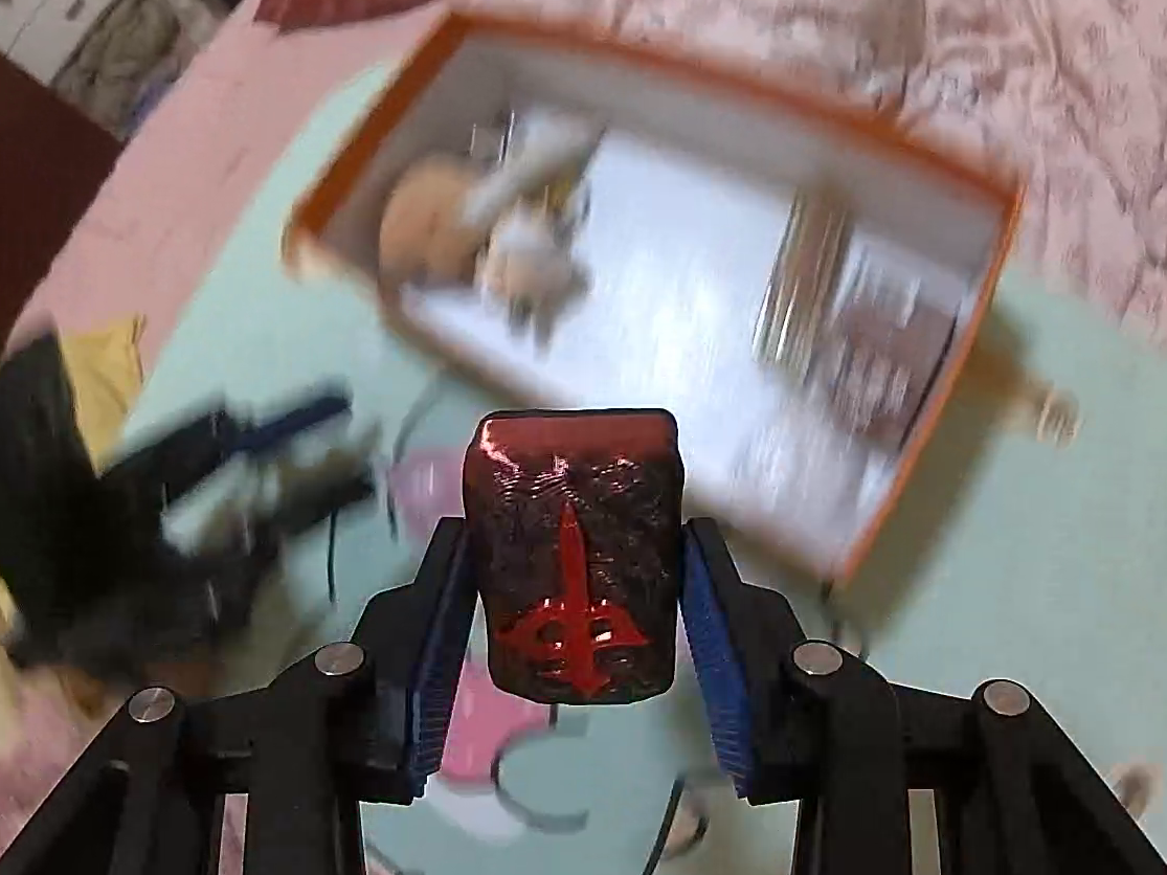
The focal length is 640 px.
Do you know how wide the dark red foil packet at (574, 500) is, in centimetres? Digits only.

4

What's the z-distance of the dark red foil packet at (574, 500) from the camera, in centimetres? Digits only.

11

